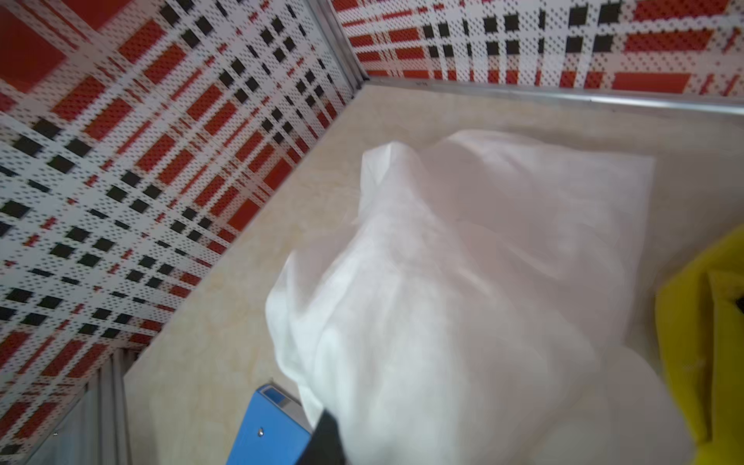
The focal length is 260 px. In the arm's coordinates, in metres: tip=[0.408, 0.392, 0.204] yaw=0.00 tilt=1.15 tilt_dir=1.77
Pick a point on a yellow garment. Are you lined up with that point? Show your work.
Yellow garment: pixel (683, 301)
Where the gripper would land, going straight down: (459, 408)
Offset right in the image ≈ 0.179 m
Offset up in the image ≈ 0.056 m
Image right, in the arm's axes = (cos(yaw), sin(yaw)) = (cos(0.00), sin(0.00)) = (1.000, 0.000)
Image up, in the arm's axes = (-sin(yaw), cos(yaw)) = (0.000, 1.000)
Move = offset right · image right + offset up · image up = 0.179 · (1.000, 0.000) + 0.056 · (0.000, 1.000) = (0.179, 0.056) m
Target = tip + move = (0.408, 0.392) + (0.179, 0.056) = (0.587, 0.448) m
Distance to move = √(0.179² + 0.056²) = 0.188 m
Lined up (within 0.02 m)? 0.188 ≥ 0.02, so no
